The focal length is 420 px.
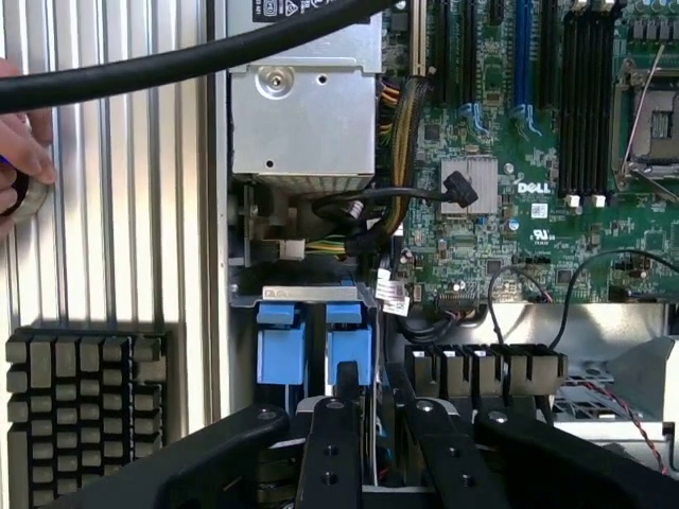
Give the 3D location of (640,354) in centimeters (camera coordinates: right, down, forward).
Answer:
(20.8, 6.6, 28.5)

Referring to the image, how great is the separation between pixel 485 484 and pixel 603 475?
2.6 centimetres

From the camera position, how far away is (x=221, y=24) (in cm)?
17.4

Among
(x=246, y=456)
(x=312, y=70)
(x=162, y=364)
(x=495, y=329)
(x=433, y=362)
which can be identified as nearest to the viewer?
(x=246, y=456)

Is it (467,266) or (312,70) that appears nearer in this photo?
(312,70)

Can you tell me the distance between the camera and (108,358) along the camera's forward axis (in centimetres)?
32.3

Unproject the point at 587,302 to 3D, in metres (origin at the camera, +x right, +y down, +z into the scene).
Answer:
(0.206, 0.036, 0.344)

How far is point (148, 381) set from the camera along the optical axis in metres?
0.336

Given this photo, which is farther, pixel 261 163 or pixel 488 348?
pixel 488 348

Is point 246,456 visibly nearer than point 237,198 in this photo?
Yes

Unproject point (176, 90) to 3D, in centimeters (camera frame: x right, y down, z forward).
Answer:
(-13.4, -13.9, 34.3)

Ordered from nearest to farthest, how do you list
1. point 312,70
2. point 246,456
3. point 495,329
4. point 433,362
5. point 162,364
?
point 246,456 < point 312,70 < point 433,362 < point 495,329 < point 162,364

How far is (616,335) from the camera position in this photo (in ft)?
1.178

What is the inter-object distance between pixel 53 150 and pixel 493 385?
1.274 ft

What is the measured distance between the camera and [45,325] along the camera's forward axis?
0.356 meters

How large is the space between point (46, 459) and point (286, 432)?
342 millimetres

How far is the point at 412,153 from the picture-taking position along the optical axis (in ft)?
0.818

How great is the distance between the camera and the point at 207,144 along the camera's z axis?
0.345 m

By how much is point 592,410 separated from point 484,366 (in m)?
0.088

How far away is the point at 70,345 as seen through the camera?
32.5 centimetres

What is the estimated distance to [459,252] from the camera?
0.338 metres

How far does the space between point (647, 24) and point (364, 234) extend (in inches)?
11.37

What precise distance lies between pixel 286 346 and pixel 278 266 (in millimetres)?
64
